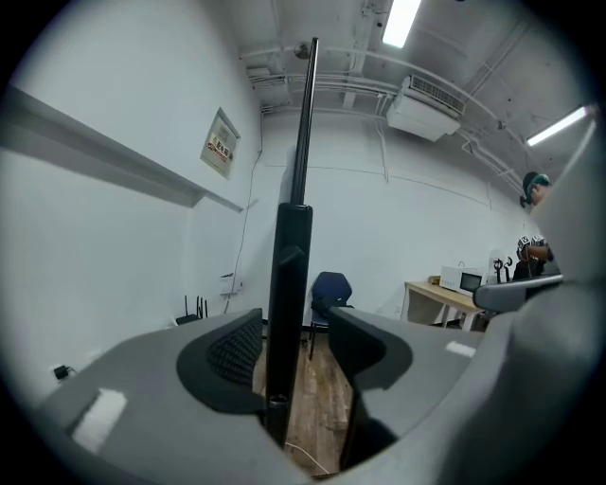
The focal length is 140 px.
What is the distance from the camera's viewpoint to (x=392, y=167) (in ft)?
5.81

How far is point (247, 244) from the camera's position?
1830 millimetres

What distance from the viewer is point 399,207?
69.37 inches

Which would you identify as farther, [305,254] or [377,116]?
[377,116]

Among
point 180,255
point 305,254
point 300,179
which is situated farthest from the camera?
point 180,255

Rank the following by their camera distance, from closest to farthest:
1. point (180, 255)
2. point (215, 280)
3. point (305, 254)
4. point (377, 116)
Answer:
point (305, 254) < point (180, 255) < point (215, 280) < point (377, 116)

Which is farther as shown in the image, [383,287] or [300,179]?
[383,287]

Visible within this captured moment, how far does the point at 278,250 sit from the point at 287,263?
14 mm

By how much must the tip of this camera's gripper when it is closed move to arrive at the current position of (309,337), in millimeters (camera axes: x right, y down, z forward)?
(83, 1211, 1542)

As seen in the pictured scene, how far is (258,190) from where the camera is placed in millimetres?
1840

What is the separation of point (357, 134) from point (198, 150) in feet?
6.89

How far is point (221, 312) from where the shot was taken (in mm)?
1462

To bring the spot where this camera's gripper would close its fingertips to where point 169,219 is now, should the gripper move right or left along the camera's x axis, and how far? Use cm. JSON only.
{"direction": "left", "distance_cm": 95.9}

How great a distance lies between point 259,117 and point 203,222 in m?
1.79

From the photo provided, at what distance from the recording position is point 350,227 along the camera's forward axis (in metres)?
1.79

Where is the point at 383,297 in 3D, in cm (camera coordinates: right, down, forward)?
(111.9, 79.4, 175.1)

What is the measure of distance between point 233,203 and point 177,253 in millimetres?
793

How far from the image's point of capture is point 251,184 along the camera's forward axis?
6.060ft

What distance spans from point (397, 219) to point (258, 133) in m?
2.36

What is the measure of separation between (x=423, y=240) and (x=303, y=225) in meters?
2.41

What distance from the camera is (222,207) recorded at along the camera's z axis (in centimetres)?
140.8

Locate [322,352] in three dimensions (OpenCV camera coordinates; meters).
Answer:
(0.228, 1.270, 1.366)

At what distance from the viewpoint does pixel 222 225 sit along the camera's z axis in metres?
1.45

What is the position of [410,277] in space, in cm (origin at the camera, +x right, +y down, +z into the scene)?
(155.8, 52.5, 174.0)

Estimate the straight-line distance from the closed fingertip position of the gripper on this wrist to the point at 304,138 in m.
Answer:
0.19

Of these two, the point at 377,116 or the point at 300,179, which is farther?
the point at 377,116

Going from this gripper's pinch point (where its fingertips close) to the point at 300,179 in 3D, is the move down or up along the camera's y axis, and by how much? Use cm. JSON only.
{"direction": "up", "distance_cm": 12.5}
